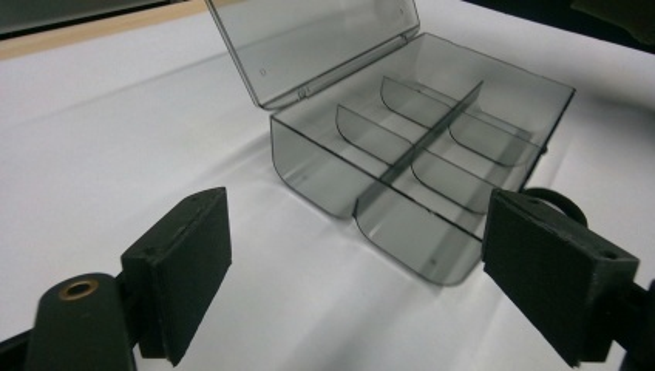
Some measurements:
- Roughly how far is the point at 159,155 from the point at 536,245 in the actual scene?
- 21.1cm
- How far is the point at 176,16 from me, looking through this camera?
- 43.0cm
- the depth at the point at 464,224?
- 19.6cm
- depth of the point at 159,155
- 21.5cm
- Range to the point at 377,42?
- 24.2cm
